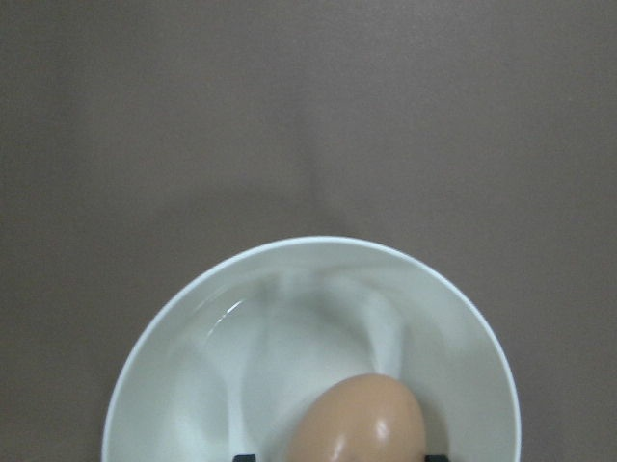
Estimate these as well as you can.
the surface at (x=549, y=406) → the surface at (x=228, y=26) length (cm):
20
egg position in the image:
(x=359, y=423)
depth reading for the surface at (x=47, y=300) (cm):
16
